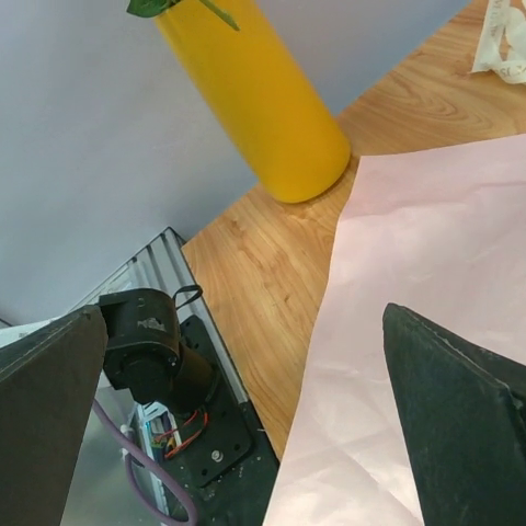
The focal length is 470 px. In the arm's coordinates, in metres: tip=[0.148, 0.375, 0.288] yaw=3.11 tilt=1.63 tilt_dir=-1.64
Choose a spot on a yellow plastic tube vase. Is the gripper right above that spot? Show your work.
Yellow plastic tube vase: at (256, 93)
Going straight down, the gripper lands at: (456, 522)
Error right in the picture ≈ -0.049 m
Error up in the picture ≈ 0.378 m
Picture right, in the arm's axes = (cos(yaw), sin(yaw)) = (cos(3.11), sin(3.11)) = (-1.000, 0.032)
Picture up, in the arm's axes = (-sin(yaw), cos(yaw)) = (-0.032, -1.000)
Move = error right × picture right + error up × picture up = -0.049 × (-1.000, 0.032) + 0.378 × (-0.032, -1.000) = (0.037, -0.380) m
Target = tip + move = (0.148, 0.375) + (0.037, -0.380) = (0.185, -0.005) m
Distance to move = √(0.037² + (-0.380)²) = 0.382 m
Lined up (within 0.02 m)? 0.382 ≥ 0.02, so no
